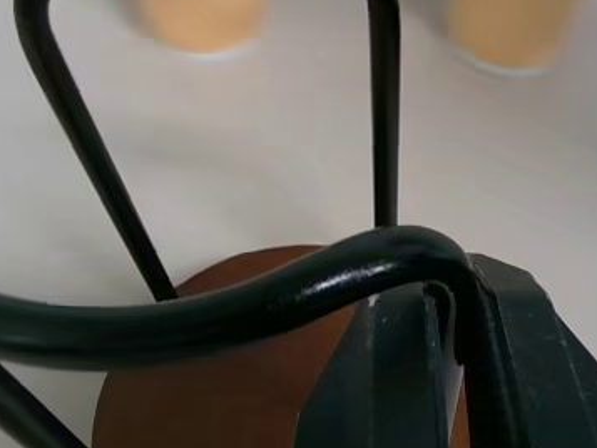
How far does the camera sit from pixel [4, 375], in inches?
3.5 in.
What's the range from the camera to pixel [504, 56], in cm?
30.7 cm.
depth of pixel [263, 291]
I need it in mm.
64 mm.
